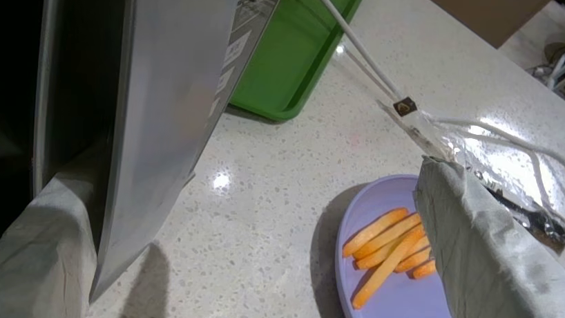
Give the depth of point 393,267 relative to the camera. (Unit: cm) Digits only.
=> 32.2
Is point 380,153 less than 20 cm from the camera?
=> Nope
Taking depth into account, what's the distance between point 331,265 and point 397,52? (Unit: cm) Digits only.
=> 28.5
Can you tell me whether point 425,38 or point 331,265 is closer to the camera?
=> point 331,265
depth from camera for point 378,109
(Unit: cm) Digits only.
=> 43.0
What's the distance from my viewpoint to point 397,52? (Unit: cm) Digits only.
=> 50.3
How much distance separates the camera from point 263,211? (Unit: cm) Digits only.
=> 30.7
